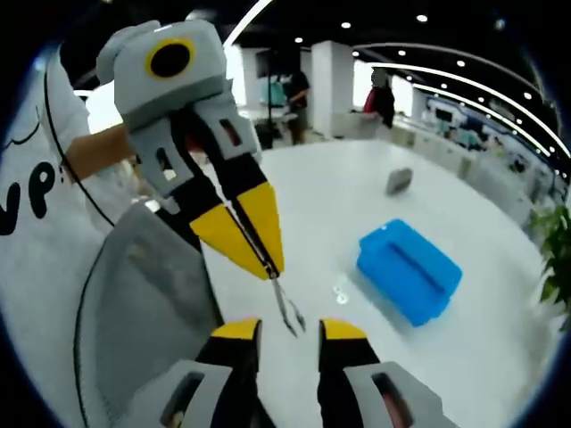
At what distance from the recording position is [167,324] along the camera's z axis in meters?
0.200

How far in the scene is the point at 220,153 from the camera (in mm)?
97

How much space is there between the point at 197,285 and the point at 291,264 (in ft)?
0.535

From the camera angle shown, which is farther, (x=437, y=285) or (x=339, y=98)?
(x=339, y=98)

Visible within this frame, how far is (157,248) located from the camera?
0.243 meters

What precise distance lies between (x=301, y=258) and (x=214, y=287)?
0.505ft

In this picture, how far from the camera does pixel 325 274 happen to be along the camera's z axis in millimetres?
297

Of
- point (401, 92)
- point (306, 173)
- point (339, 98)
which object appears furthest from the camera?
point (401, 92)

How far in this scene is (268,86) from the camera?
144.9 centimetres

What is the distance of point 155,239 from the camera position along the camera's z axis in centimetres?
24.3

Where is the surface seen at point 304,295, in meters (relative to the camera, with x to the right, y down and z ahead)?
(0.025, 0.102, 0.267)

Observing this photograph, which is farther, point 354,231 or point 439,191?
point 439,191

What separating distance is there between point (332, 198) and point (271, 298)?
1.005 ft

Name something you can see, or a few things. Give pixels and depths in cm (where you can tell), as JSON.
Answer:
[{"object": "tweezers", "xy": [282, 308]}, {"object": "white table", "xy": [321, 191], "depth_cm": 50.0}, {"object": "blue container", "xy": [409, 268], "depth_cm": 28.8}]

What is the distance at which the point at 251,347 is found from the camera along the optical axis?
0.226 feet

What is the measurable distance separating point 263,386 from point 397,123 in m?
3.551

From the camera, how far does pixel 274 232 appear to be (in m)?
0.096

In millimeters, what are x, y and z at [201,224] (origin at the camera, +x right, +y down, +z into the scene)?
(-43, -1, 87)
